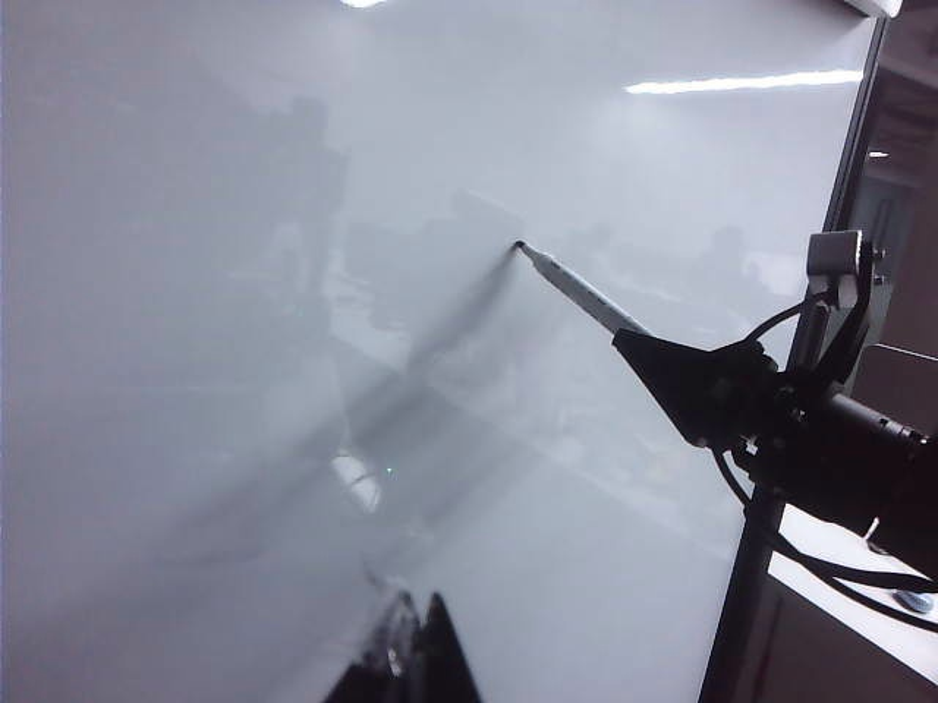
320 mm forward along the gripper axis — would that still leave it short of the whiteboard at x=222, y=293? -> No
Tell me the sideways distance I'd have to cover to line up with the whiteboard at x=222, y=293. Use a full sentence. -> I need to move sideways to line up with the whiteboard at x=222, y=293, and the move is 4.8 in to the left.
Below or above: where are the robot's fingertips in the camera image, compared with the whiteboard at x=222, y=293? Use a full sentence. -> The robot's fingertips appear below the whiteboard at x=222, y=293 in the camera image.
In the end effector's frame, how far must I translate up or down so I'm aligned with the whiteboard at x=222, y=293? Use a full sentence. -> The TCP, moving up or down in the gripper's frame to center on the whiteboard at x=222, y=293, needs to go 2.1 in down.
